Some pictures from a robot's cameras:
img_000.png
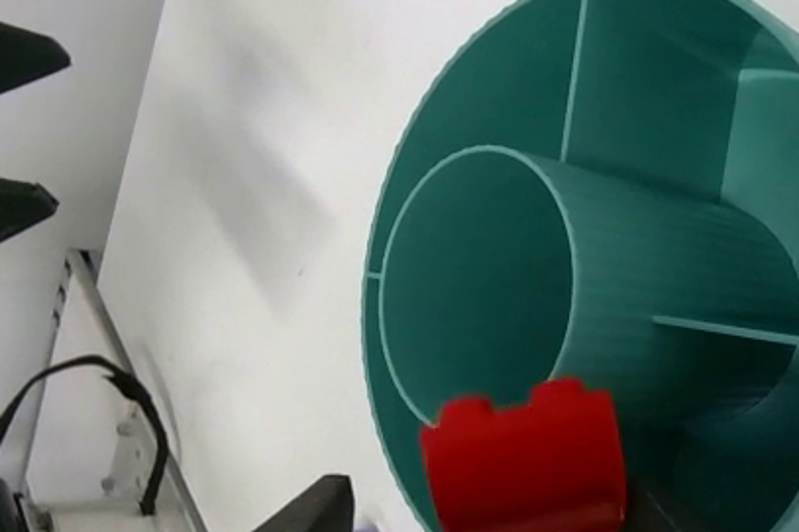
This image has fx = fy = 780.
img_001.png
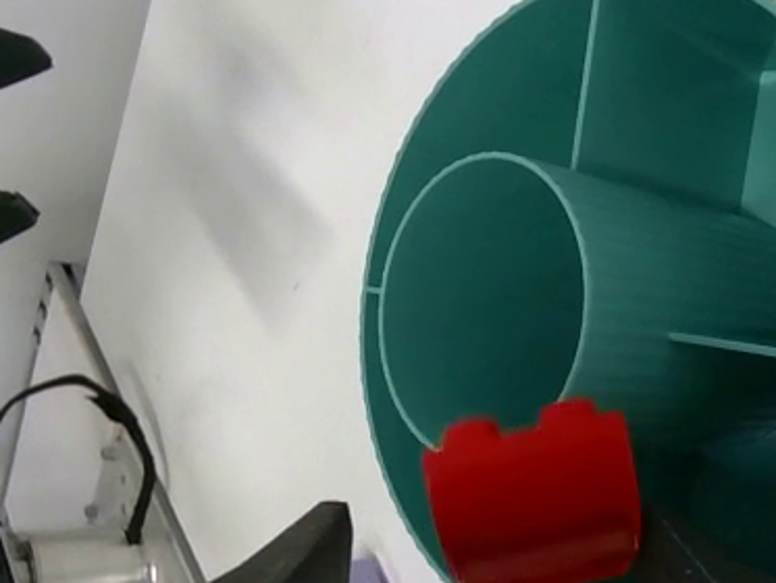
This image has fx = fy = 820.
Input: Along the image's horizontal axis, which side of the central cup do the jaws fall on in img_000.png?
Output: Left
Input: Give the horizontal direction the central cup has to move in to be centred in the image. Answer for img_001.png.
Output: Left
